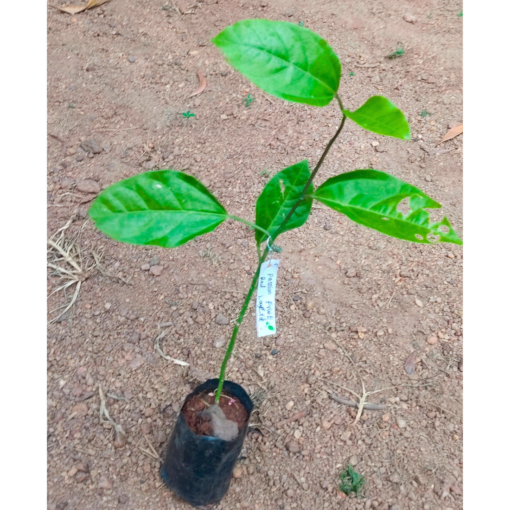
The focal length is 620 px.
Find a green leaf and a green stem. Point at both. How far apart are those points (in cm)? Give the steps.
Green leaf: at (383, 204), depth ≈ 56.3 cm
Green stem: at (265, 255), depth ≈ 61.1 cm
Gap in the image plane ≈ 11.6 cm
Depth gap = 61.1 - 56.3 = 4.8 cm
Total distance = sqrt(gap in the image plane^2 + depth gap^2) = sqrt(11.6^2 + 4.8^2) = 12.6 cm
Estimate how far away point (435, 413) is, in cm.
83.2
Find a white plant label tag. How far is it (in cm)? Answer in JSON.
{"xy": [266, 299], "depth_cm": 66.8}
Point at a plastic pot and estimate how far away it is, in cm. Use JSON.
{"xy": [203, 454], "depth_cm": 69.3}
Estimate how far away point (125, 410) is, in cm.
82.0
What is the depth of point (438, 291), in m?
0.946
